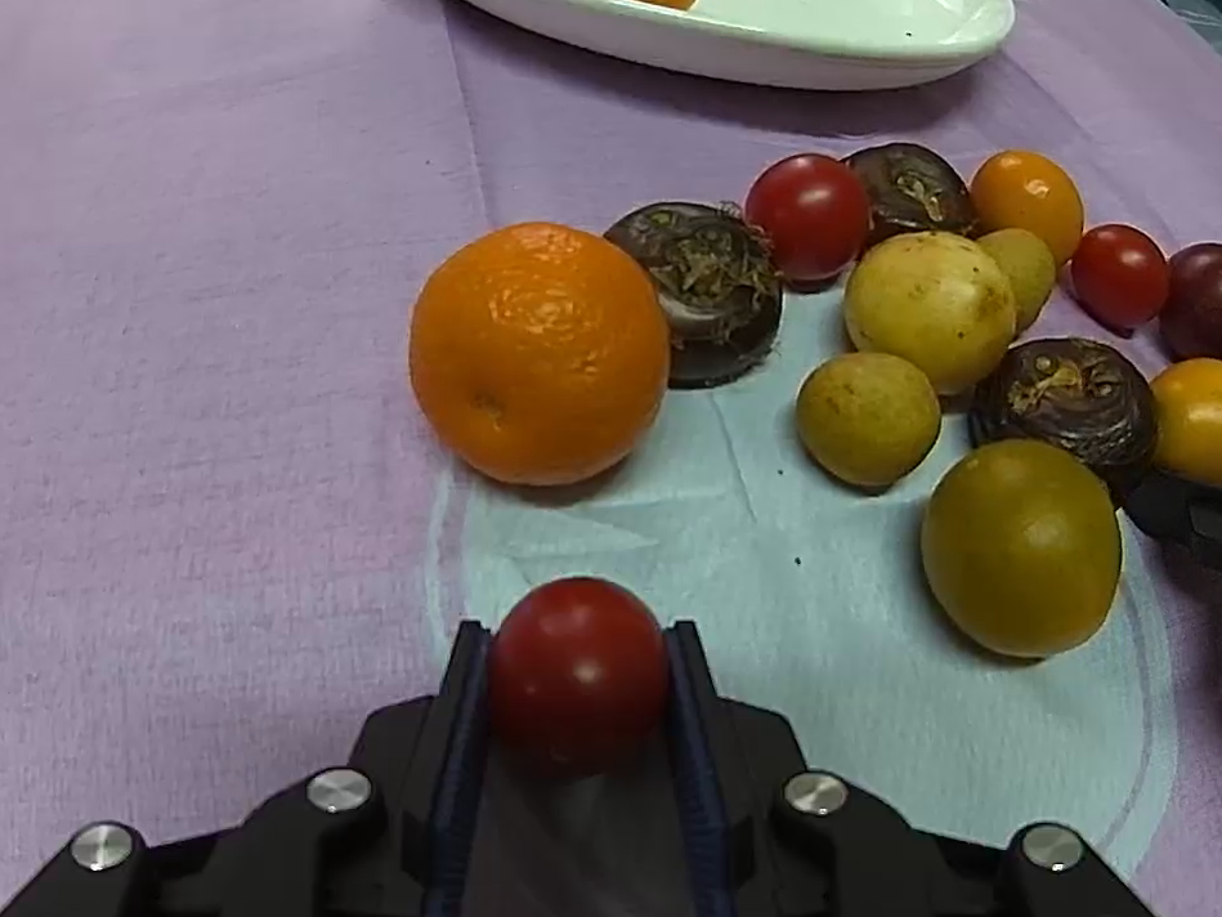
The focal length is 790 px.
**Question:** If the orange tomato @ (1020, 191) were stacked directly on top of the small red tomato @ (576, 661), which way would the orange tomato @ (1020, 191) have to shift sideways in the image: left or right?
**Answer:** left

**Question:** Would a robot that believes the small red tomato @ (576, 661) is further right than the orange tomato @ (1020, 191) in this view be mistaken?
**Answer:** yes

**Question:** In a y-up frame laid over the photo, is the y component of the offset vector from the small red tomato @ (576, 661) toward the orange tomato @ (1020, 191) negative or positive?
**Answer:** positive

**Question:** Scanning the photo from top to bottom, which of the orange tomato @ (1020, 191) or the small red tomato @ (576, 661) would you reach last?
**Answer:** the small red tomato

